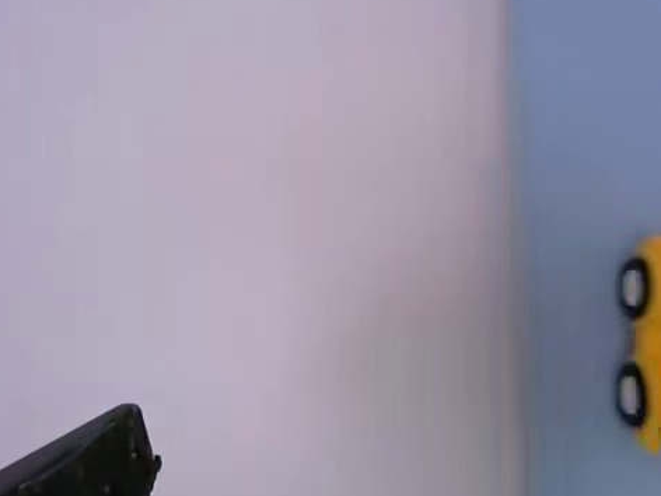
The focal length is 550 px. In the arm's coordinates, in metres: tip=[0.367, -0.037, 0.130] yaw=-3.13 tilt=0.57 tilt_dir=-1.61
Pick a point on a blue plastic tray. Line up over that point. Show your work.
Blue plastic tray: pixel (651, 72)
Spot straight below the gripper: (408, 347)
Error right in the picture ~ 0.124 m
Error up in the picture ~ 0.135 m
Picture right, in the arm's axes = (cos(yaw), sin(yaw)) = (cos(-3.13), sin(-3.13)) = (-1.000, -0.012)
Picture up, in the arm's axes = (-sin(yaw), cos(yaw)) = (0.012, -1.000)
Move = error right * picture right + error up * picture up = 0.124 * (-1.000, -0.012) + 0.135 * (0.012, -1.000) = (-0.122, -0.136) m
New position = tip + move = (0.367, -0.037) + (-0.122, -0.136) = (0.245, -0.173) m
Distance to move = sqrt((-0.122)**2 + (-0.136)**2) = 0.183 m
Already lined up (within 0.02 m)? 0.183 >= 0.02, so no
